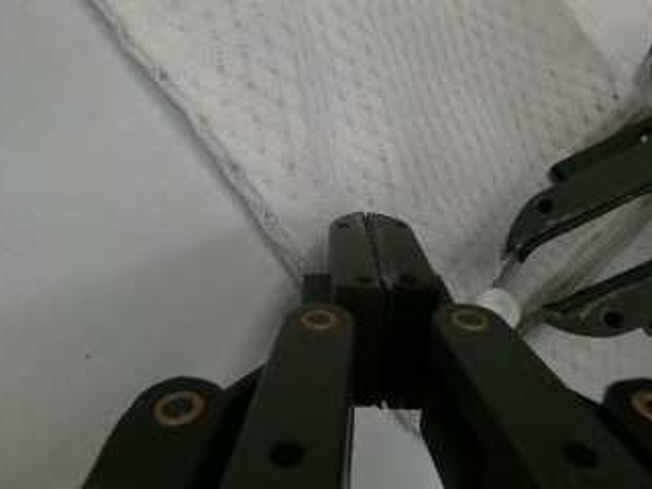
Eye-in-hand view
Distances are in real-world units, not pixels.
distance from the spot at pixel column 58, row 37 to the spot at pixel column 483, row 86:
4.9 in
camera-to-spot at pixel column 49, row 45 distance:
3.6 in
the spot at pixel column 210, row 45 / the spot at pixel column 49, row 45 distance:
1.3 in
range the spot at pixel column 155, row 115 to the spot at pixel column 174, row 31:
0.8 in
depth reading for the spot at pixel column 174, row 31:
4.0 in
